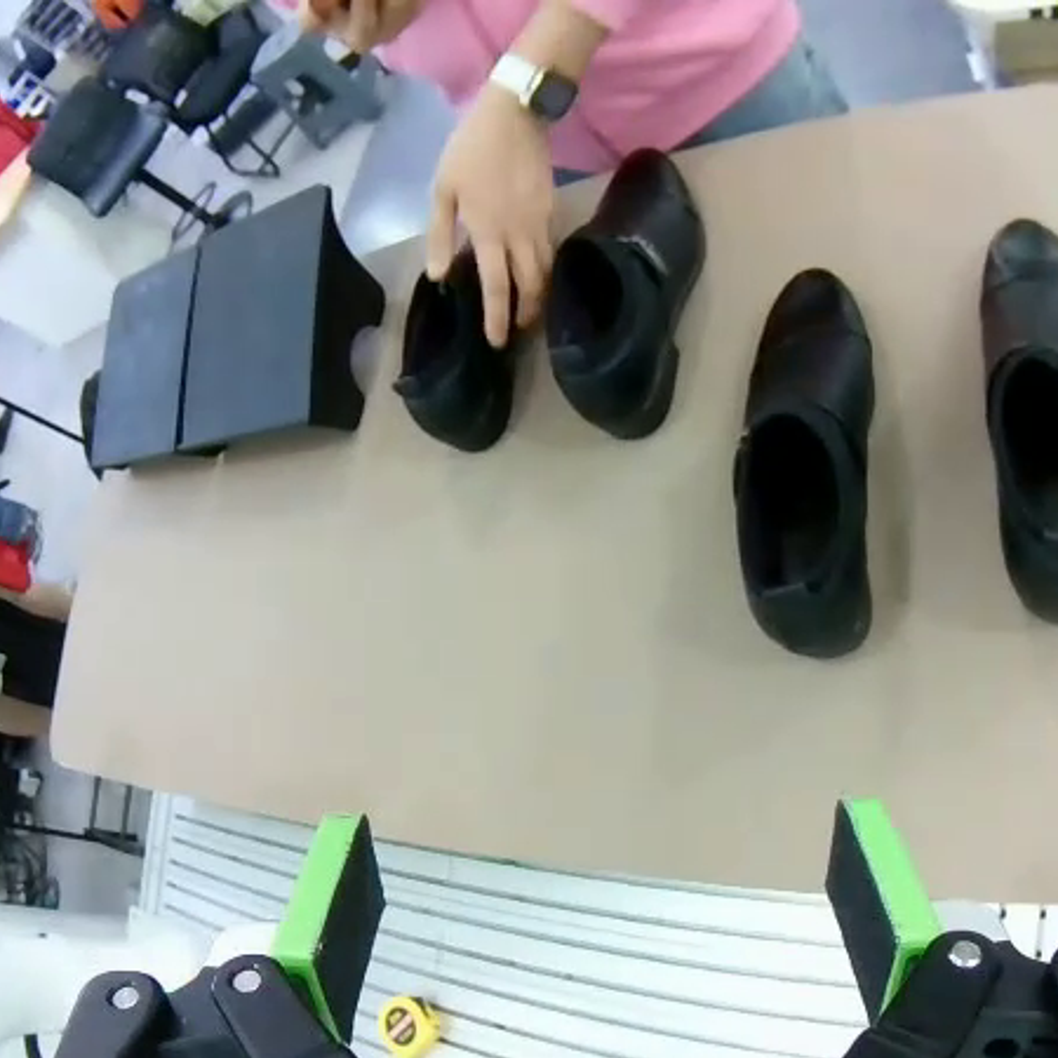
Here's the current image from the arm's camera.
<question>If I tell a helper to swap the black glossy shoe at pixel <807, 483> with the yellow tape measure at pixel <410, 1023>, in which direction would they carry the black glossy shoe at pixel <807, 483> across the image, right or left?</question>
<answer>left</answer>
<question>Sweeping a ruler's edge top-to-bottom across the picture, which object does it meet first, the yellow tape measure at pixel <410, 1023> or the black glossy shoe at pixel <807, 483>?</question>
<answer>the black glossy shoe</answer>
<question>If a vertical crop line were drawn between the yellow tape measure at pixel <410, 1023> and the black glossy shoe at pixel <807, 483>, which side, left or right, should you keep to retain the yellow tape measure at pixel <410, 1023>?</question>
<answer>left</answer>
